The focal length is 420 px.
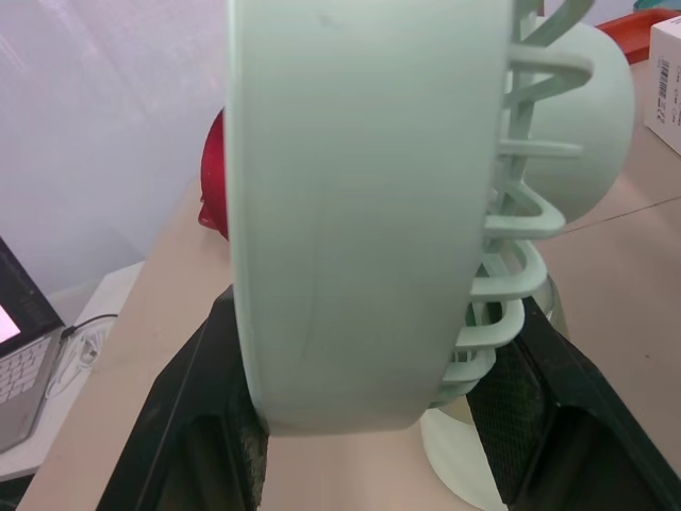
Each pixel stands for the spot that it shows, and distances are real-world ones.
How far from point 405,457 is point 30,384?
566 mm

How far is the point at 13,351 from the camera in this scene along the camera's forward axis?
636mm

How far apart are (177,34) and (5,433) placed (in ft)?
1.99

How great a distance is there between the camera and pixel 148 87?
69.9cm

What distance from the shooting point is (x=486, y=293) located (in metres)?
0.06

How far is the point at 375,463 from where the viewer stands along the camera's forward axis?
209 millimetres

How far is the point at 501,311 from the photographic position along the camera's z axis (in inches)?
2.59

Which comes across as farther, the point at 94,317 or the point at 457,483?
the point at 94,317

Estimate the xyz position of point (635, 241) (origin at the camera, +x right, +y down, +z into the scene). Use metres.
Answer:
(0.188, -0.007, 0.265)

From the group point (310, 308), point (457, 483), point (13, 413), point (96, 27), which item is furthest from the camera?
point (96, 27)

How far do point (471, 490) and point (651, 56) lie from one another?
354 millimetres

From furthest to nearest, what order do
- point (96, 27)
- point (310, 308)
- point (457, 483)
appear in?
point (96, 27), point (457, 483), point (310, 308)

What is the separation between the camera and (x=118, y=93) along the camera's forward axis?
27.60 inches

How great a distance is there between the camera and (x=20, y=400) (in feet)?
1.72

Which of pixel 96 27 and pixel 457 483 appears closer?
pixel 457 483

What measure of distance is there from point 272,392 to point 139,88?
78.1 centimetres

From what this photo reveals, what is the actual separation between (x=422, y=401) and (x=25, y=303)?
76.5cm

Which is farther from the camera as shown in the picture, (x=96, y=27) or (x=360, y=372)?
(x=96, y=27)

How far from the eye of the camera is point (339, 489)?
0.20 m

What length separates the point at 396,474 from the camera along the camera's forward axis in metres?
0.20

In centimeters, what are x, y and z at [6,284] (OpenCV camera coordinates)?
(-51.1, 4.9, 62.3)

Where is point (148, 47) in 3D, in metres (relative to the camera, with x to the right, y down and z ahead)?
(-0.315, -0.333, 0.667)

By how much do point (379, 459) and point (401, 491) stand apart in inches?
0.75
